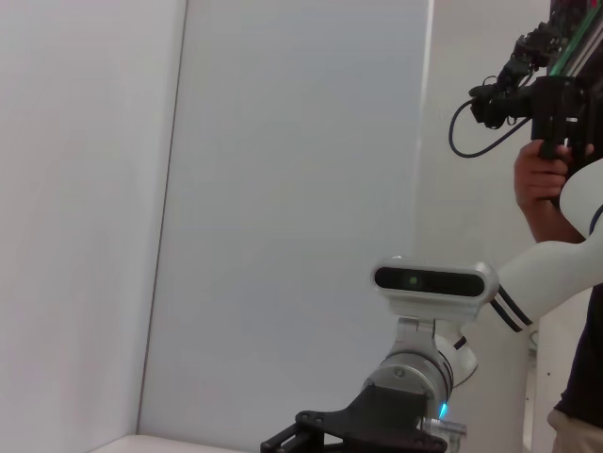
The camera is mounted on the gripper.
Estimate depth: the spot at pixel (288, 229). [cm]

It's 81.4 cm away.

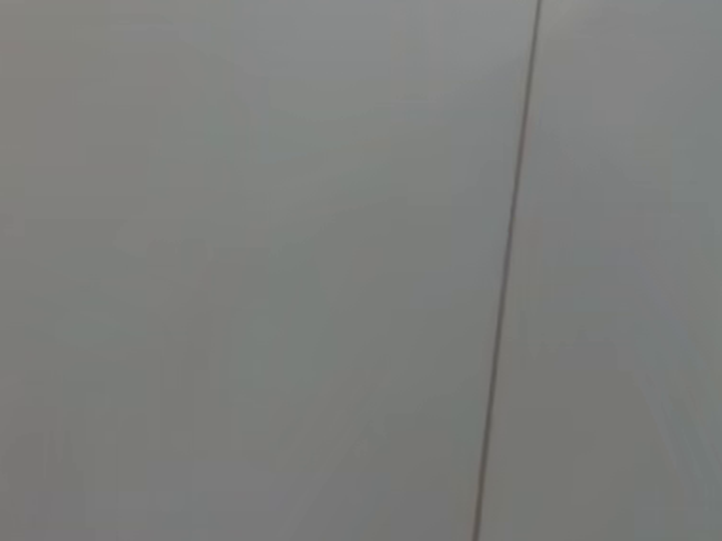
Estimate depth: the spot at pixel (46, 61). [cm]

It's 46.9 cm away.

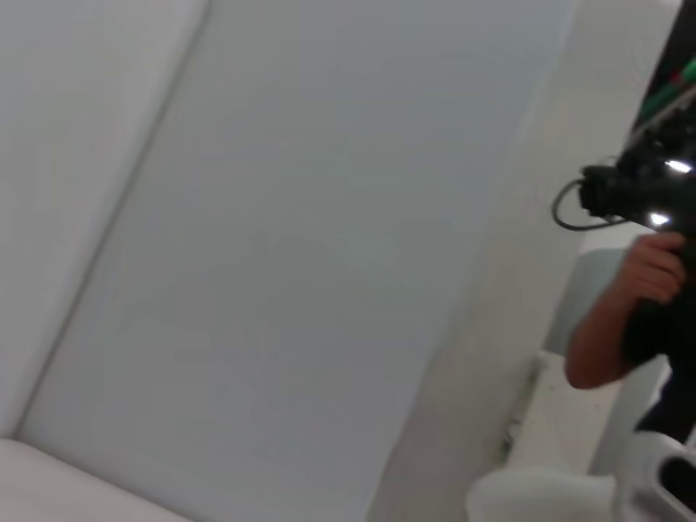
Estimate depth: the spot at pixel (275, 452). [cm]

It's 68.7 cm away.

